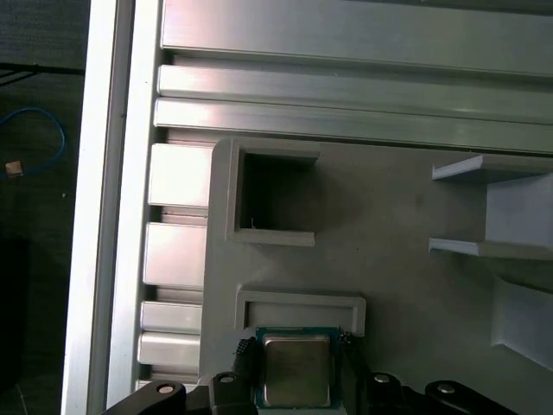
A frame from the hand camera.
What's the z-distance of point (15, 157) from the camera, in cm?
102.0 cm from the camera.
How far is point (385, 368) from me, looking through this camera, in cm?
The depth is 16.6 cm.
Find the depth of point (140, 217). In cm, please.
Somewhere near 17.3 cm.
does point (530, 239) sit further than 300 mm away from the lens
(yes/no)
No
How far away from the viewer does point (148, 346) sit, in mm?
It's 172 mm away.
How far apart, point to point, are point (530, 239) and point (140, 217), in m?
About 0.176 m.
